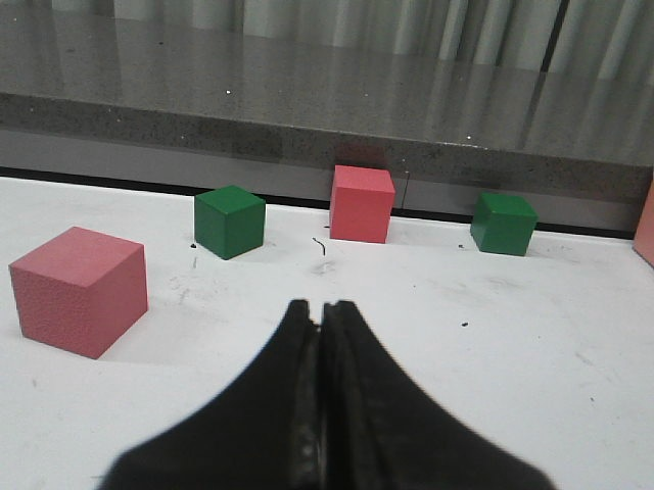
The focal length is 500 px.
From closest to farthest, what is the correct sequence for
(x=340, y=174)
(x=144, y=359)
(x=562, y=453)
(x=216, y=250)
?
(x=562, y=453), (x=144, y=359), (x=216, y=250), (x=340, y=174)

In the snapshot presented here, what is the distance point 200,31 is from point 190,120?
23.86 inches

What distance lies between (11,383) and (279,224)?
0.285 metres

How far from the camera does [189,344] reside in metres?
0.359

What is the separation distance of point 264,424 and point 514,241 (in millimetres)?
503

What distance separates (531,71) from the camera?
1106 millimetres

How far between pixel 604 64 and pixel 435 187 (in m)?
0.806

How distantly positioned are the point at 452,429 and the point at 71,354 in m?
0.334

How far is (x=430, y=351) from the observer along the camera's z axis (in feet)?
1.257

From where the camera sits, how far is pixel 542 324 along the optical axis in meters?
0.432

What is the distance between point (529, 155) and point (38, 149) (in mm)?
540

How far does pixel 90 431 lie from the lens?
0.288 m

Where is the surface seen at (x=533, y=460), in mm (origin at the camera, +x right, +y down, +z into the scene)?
(125, 145, 306)

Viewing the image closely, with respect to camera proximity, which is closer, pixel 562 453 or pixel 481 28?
pixel 562 453

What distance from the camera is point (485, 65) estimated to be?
1113mm

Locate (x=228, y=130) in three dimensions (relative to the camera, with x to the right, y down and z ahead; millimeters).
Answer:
(-108, -100, 543)

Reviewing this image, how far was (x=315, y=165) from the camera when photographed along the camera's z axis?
56.3 cm

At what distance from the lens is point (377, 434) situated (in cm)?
6.6

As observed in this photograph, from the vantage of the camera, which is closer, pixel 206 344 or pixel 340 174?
pixel 206 344

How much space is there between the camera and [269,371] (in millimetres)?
85

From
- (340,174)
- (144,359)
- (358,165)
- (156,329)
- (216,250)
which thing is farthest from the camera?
(358,165)

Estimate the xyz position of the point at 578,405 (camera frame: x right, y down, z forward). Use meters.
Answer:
(0.175, 0.128, 0.352)

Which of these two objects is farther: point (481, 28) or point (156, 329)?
point (481, 28)
